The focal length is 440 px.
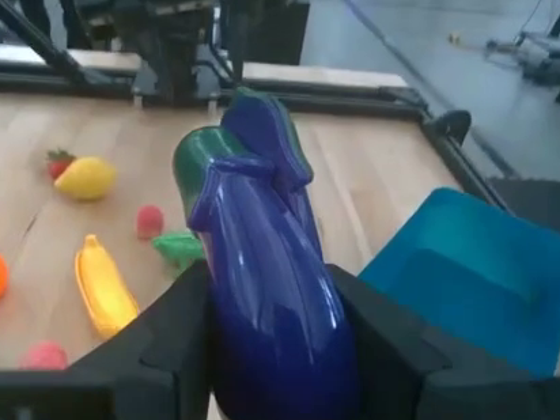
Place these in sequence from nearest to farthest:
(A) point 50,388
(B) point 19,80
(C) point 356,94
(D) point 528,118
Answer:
(A) point 50,388 < (B) point 19,80 < (C) point 356,94 < (D) point 528,118

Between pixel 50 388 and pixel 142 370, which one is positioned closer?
pixel 50 388

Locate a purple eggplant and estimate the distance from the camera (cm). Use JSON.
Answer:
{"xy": [273, 272], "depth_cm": 8.3}

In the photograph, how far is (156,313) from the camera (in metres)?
0.073

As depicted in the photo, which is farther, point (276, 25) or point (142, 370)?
point (276, 25)

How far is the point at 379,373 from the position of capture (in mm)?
76

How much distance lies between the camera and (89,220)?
1.385 feet

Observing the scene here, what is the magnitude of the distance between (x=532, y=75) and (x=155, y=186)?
405.7 centimetres

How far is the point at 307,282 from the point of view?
83 mm

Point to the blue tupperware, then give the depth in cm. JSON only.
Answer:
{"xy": [476, 277], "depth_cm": 44.7}

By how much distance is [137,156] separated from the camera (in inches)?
20.77

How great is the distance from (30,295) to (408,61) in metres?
3.776

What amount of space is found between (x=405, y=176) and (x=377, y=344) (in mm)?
526

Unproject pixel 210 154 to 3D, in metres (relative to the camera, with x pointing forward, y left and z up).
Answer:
(0.100, 0.016, 0.013)

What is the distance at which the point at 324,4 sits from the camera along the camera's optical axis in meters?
4.374

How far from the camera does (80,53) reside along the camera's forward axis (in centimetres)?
72.6

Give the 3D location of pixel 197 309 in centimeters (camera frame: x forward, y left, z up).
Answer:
(7.7, 1.5, -1.8)

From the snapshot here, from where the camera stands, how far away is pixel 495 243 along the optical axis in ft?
1.425

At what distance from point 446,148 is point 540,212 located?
187.4 centimetres
